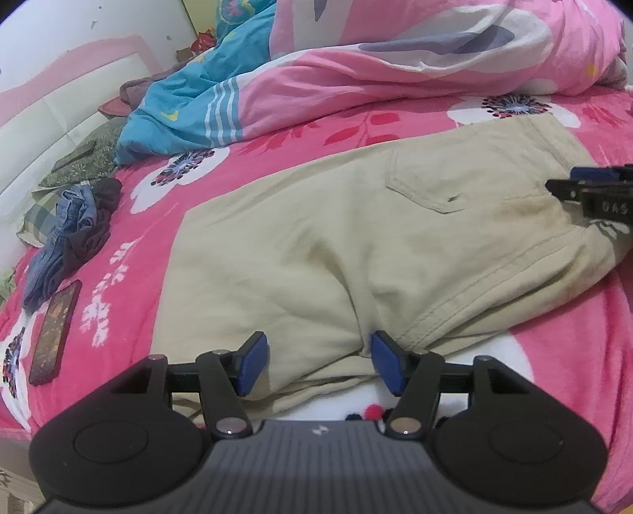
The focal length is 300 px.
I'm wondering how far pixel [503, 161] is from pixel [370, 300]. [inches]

7.2

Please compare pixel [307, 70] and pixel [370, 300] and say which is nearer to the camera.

pixel [370, 300]

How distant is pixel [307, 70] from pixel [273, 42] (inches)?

8.8

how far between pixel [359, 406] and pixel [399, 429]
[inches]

4.0

